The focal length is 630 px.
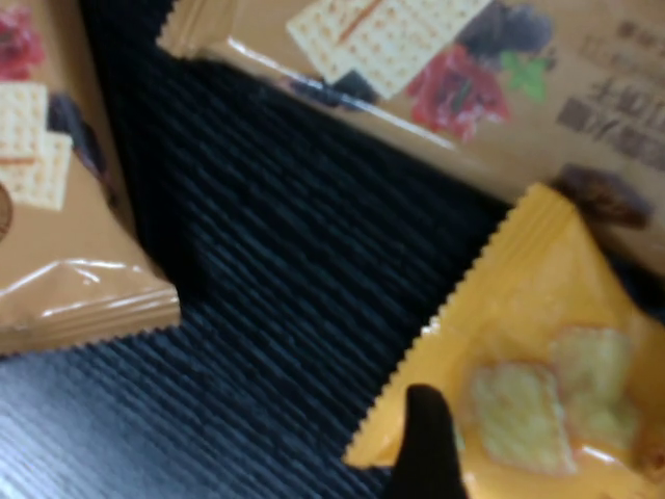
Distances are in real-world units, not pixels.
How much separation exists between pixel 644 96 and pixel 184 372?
12.8 cm

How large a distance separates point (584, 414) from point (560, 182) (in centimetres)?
5.2

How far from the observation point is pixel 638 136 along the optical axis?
14.5 cm

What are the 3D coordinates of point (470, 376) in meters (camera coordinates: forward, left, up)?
(0.139, -0.031, -0.025)

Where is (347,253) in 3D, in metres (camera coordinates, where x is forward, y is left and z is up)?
(0.160, -0.004, 0.003)

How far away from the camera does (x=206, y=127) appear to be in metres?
0.161

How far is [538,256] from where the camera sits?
0.139 m

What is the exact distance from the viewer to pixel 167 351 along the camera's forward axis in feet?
0.527

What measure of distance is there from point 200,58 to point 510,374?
0.348 feet

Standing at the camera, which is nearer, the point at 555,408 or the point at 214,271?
the point at 555,408

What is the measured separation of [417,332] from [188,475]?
0.223 feet

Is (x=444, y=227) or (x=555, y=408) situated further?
(x=444, y=227)

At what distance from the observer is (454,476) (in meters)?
0.084

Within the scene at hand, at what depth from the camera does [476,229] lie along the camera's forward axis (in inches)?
6.22

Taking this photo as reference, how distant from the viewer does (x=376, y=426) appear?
147 millimetres

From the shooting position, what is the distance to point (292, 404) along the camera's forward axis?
0.160 m

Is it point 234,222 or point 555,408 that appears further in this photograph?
point 234,222

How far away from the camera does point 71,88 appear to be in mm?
146

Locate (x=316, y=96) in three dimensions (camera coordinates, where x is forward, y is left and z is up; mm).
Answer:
(152, 3, 40)

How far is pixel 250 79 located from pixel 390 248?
0.055m

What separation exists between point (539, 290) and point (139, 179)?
0.330 ft
